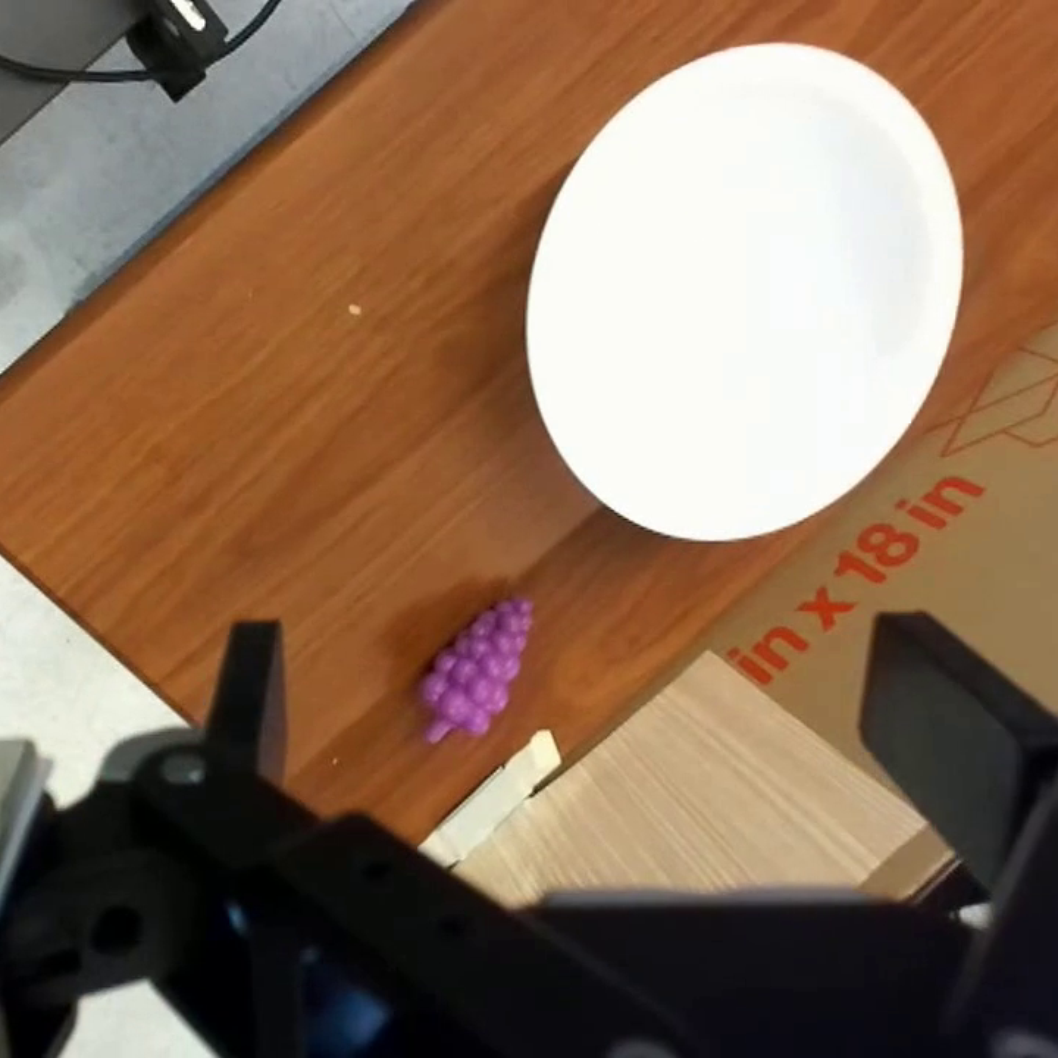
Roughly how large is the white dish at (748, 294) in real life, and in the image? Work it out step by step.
Physical span ≈ 21.6 cm
Edges: (629, 521), (858, 64)
Span in the image = √((858 − 629)² + (521 − 64)²) = 511 px
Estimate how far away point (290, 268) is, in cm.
47.9
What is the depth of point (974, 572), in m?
0.542
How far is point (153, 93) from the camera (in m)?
1.074
